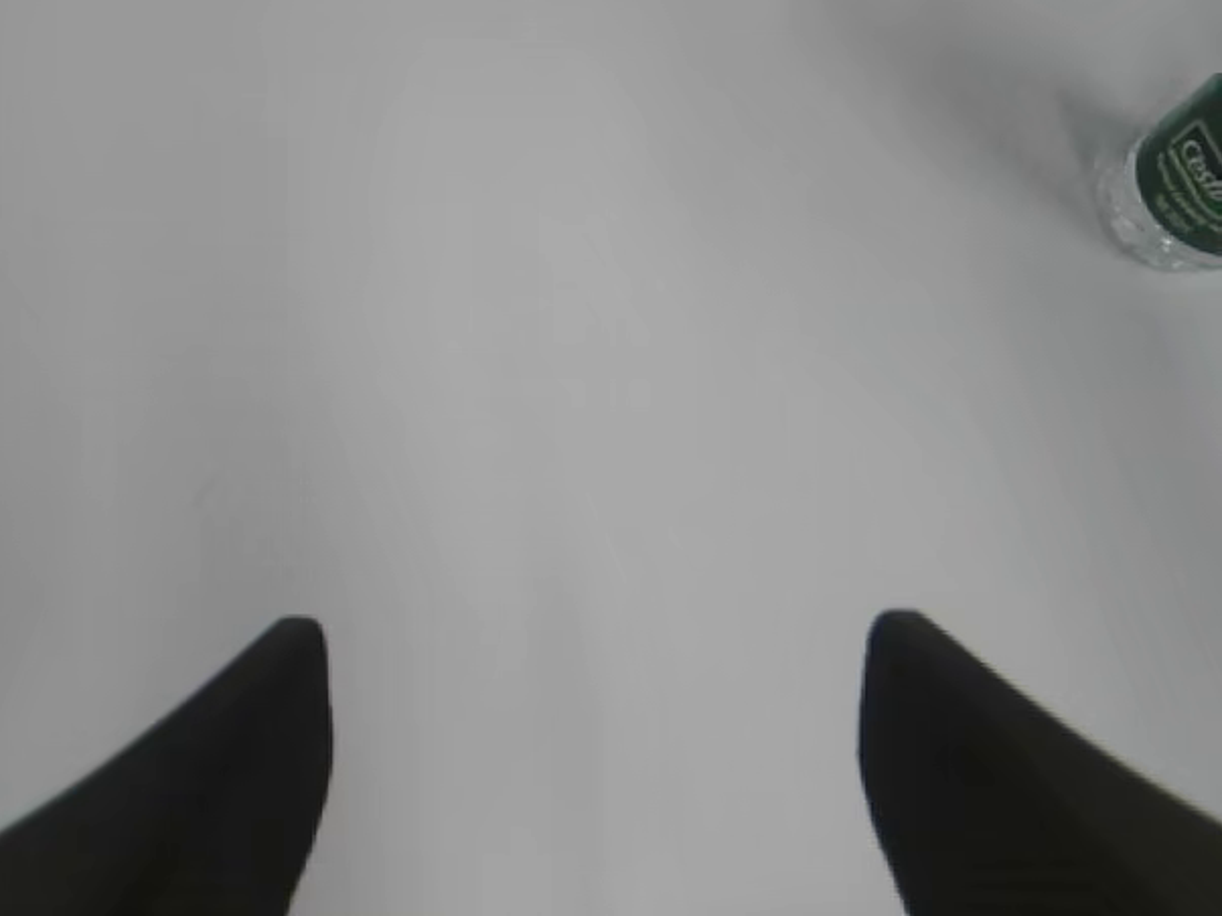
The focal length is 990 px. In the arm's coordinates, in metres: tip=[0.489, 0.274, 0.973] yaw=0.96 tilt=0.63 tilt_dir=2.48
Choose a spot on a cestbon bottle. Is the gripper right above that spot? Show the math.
Cestbon bottle: pixel (1180, 173)
Spot straight below the gripper: (562, 675)
Offset right in the picture: about 0.214 m
Offset up in the picture: about 0.172 m
Picture right, in the arm's axes = (cos(yaw), sin(yaw)) = (cos(0.96), sin(0.96)) = (0.574, 0.819)
Picture up, in the arm's axes = (-sin(yaw), cos(yaw)) = (-0.819, 0.574)
Move = offset right * picture right + offset up * picture up = 0.214 * (0.574, 0.819) + 0.172 * (-0.819, 0.574) = (-0.018, 0.274) m
Target = tip + move = (0.489, 0.274) + (-0.018, 0.274) = (0.471, 0.548) m
Length of the move = sqrt((-0.018)^2 + 0.274^2) = 0.275 m
Lined up (within 0.02 m)? 0.275 >= 0.02, so no
